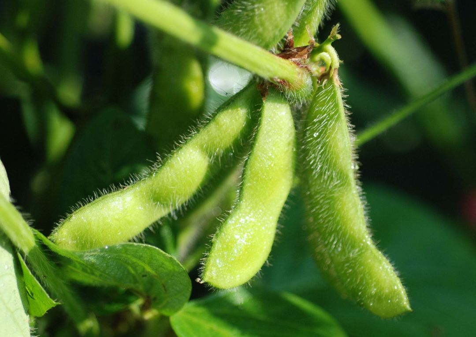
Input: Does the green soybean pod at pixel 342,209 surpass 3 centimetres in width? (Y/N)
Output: N.
